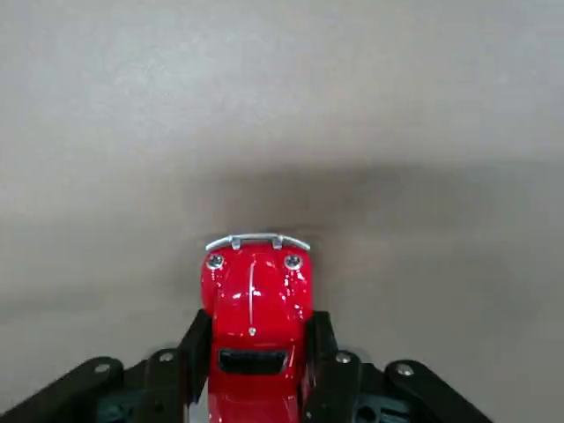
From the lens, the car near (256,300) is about 12.9 cm away.
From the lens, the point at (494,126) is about 15.1 cm away.
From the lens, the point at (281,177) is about 16.2 cm away.
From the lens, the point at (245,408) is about 12.5 cm away.
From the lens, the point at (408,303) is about 17.4 cm away.
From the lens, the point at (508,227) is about 16.2 cm away.
